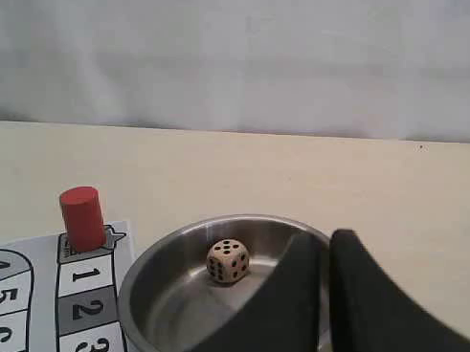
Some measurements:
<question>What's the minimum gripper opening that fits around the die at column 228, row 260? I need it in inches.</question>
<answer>Just about 1.6in.</answer>
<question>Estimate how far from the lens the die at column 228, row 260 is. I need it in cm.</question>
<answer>It's 41.6cm away.</answer>
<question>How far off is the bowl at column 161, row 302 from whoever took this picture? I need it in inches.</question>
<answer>Maybe 15.5in.</answer>
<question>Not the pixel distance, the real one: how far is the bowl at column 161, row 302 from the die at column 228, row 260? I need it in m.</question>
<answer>Straight line: 0.064m.</answer>
